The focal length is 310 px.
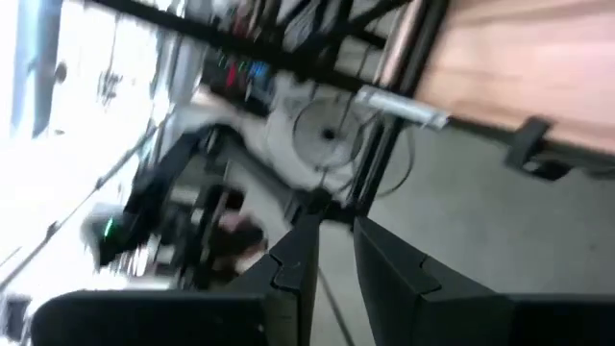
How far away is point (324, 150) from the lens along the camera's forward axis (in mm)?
2680

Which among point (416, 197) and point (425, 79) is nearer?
point (425, 79)

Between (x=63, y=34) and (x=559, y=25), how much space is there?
4.222m

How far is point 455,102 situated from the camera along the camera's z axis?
473 millimetres

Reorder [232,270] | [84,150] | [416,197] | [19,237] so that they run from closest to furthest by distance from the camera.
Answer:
[232,270] < [416,197] < [19,237] < [84,150]

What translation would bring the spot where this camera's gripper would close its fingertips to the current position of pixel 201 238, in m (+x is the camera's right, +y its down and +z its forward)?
(-0.156, 0.069, 0.316)

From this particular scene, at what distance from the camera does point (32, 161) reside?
3152 mm

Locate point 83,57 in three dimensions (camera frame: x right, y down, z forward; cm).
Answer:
(-262.3, -137.6, 360.6)

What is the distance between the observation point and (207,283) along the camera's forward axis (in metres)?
0.421

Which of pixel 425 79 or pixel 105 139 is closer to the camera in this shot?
pixel 425 79

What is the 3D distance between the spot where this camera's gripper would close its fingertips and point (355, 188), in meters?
0.553

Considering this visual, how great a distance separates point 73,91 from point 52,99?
37.5cm

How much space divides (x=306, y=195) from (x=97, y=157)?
4294 mm

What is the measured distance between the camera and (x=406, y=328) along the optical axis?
2.50 inches

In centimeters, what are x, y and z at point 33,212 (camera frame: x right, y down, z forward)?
(-278.1, 38.2, 312.8)

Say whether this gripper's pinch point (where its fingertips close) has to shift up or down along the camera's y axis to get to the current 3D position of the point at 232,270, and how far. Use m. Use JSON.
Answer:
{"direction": "down", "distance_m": 0.116}

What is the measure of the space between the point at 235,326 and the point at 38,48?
4.086 meters

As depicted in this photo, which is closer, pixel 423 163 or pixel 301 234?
pixel 301 234

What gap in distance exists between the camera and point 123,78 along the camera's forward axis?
4.089 meters

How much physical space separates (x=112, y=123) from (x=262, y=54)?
14.861 feet

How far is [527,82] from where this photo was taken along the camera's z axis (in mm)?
368

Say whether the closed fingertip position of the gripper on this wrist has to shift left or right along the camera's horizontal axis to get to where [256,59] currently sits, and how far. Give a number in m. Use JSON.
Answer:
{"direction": "left", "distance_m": 0.090}

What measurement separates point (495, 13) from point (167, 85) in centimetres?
524.6

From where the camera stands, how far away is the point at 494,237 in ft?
4.303

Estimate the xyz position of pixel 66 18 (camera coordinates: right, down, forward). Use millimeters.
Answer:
(-2485, -1611, 3187)

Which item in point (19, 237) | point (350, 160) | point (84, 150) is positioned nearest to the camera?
point (350, 160)

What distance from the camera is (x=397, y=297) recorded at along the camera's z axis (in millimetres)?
68
